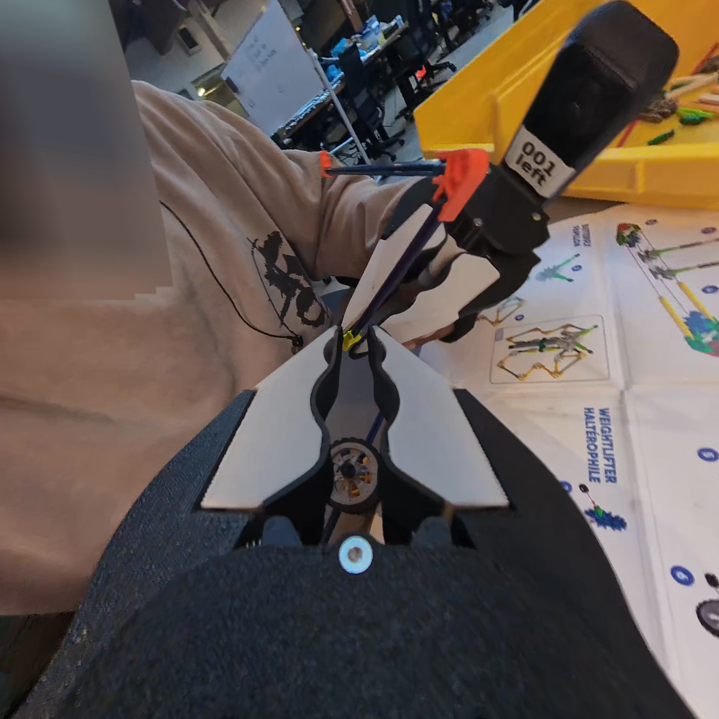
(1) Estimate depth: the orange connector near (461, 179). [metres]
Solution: That's 0.096 m.
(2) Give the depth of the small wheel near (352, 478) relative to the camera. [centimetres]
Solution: I'd say 19.3 cm.
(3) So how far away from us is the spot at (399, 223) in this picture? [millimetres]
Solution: 180 mm, roughly.
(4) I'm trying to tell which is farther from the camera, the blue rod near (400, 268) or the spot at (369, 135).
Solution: Looks like the spot at (369, 135).
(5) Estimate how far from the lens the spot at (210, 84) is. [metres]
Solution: Close to 4.777 m.
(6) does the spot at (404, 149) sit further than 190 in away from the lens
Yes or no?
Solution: no
